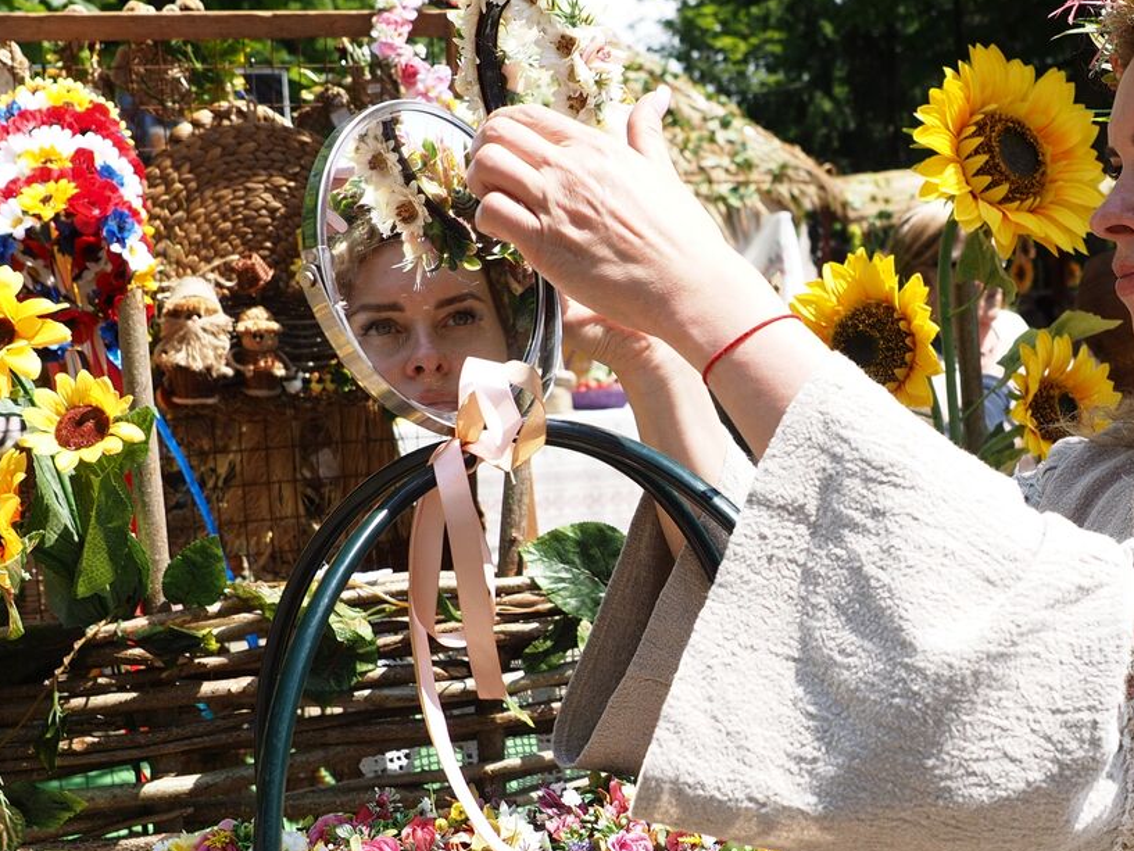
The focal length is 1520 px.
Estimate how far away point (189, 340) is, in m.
2.303
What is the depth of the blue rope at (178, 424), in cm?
201.4
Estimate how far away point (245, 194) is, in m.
2.385
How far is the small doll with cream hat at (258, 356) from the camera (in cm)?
235.5
